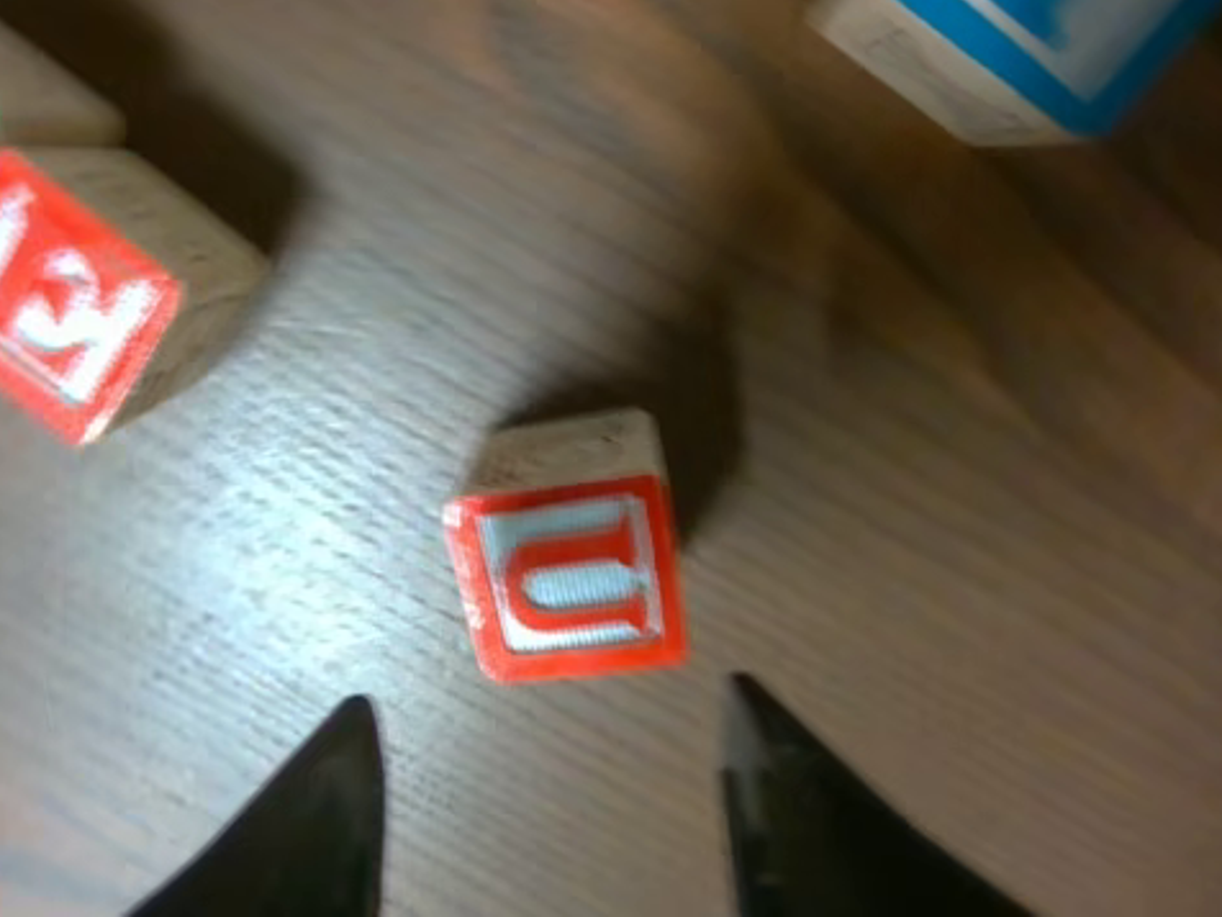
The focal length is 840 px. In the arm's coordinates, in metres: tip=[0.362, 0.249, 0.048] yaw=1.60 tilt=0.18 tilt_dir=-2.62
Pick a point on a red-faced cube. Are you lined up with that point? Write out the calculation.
Red-faced cube: pixel (555, 515)
Where the gripper would land: (543, 648)
Error right in the image ≈ 0.002 m
Error up in the image ≈ 0.021 m
Image right, in the arm's axes = (cos(yaw), sin(yaw)) = (cos(1.60), sin(1.60)) = (-0.029, 1.000)
Image up, in the arm's axes = (-sin(yaw), cos(yaw)) = (-1.000, -0.029)
Move = error right × image right + error up × image up = 0.002 × (-0.029, 1.000) + 0.021 × (-1.000, -0.029) = (-0.021, 0.001) m
Target = tip + move = (0.362, 0.249) + (-0.021, 0.001) = (0.341, 0.250) m
Distance to move = √((-0.021)² + 0.001²) = 0.021 m
Lined up (within 0.02 m)? 0.021 ≥ 0.02, so no
